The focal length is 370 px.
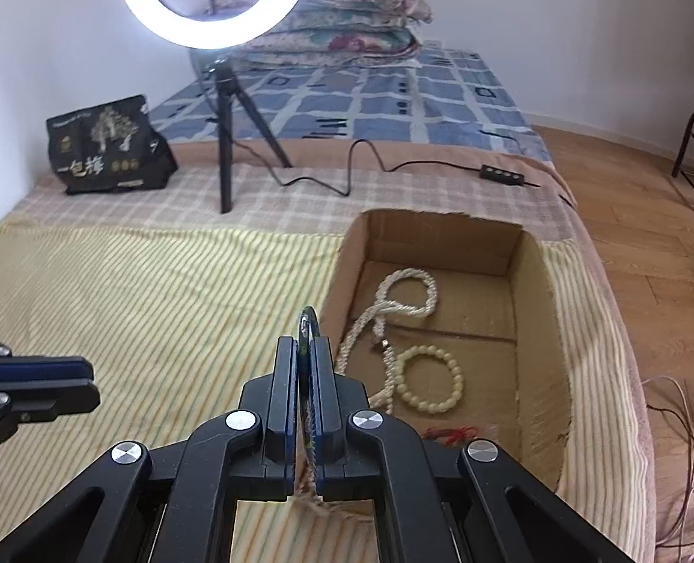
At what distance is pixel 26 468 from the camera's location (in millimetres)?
200

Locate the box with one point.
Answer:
(539, 308)

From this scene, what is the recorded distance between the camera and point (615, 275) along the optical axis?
790 mm

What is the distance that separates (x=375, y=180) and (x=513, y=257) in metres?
0.23

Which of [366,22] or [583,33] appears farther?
[583,33]

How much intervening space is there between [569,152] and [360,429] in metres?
1.59

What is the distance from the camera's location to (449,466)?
7.1 centimetres

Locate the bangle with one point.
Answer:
(310, 318)

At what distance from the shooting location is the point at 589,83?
1.22 m

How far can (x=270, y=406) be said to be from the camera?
83 mm

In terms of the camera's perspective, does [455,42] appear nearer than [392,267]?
No

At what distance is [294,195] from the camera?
0.47 m

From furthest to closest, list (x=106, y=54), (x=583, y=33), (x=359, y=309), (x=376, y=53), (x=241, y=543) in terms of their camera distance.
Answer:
(x=583, y=33) > (x=376, y=53) > (x=106, y=54) > (x=359, y=309) > (x=241, y=543)

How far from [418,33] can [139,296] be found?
1028mm

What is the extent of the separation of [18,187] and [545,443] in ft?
2.85

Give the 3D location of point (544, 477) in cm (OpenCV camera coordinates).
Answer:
(12.4, 12.1, 18.1)

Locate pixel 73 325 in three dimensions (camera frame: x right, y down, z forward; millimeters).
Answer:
(-286, 53, 312)

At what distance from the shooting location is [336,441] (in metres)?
0.08

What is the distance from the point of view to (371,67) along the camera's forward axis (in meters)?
0.98
